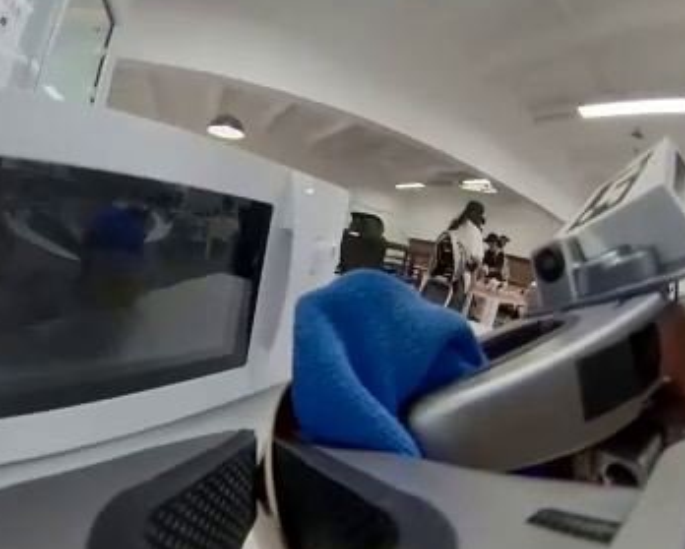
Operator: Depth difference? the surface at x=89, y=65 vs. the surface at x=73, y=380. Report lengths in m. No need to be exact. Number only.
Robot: 1.1
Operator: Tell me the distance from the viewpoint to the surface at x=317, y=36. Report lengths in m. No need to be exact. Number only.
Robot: 2.2
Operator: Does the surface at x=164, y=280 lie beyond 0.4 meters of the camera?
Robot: no
